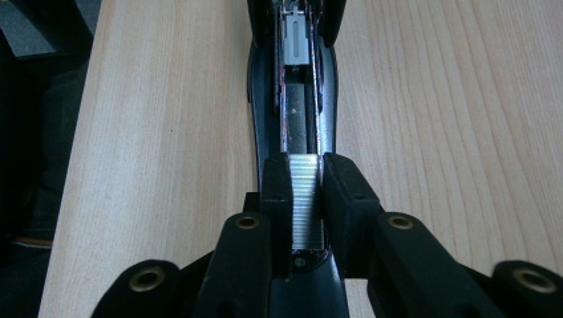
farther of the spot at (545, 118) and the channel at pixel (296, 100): The spot at (545, 118)
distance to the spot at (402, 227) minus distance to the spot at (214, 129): -4 inches
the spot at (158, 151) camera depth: 7 inches
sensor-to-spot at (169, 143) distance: 7 inches
